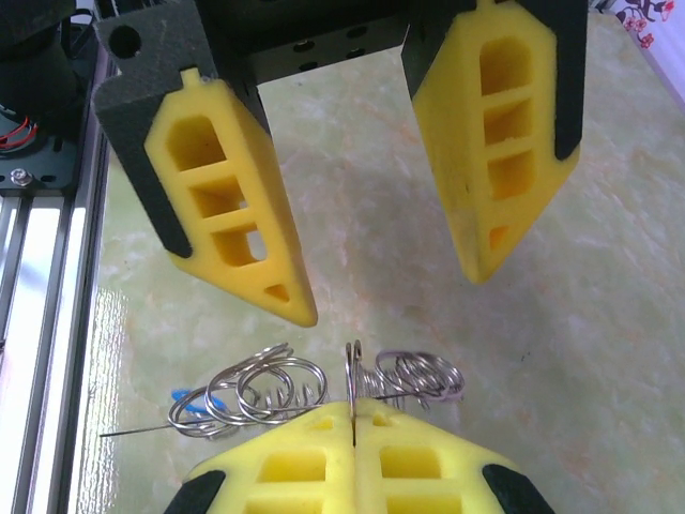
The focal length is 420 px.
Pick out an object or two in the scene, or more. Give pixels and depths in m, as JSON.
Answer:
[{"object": "blue-headed key", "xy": [196, 403], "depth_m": 0.283}]

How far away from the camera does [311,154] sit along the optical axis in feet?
1.324

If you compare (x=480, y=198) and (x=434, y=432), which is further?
(x=480, y=198)

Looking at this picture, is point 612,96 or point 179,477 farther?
point 612,96

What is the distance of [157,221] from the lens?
0.092 meters

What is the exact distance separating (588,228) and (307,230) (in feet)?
0.965

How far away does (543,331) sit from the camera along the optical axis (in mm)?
365

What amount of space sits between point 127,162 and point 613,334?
0.422 m

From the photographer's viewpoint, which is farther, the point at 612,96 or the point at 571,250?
the point at 612,96

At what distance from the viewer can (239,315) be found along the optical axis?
0.318 meters

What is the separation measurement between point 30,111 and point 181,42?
350mm

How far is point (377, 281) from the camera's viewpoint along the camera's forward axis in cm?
35.5

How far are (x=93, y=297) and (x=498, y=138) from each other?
12.05 inches

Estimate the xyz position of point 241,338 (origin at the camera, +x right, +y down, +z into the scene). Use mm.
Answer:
(-78, 60, 311)

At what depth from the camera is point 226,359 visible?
0.991ft

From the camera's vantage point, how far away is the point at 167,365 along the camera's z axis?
0.292 metres

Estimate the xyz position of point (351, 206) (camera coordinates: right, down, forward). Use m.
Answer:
(0.006, -0.048, 0.385)

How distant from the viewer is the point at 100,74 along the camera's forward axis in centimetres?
39.4
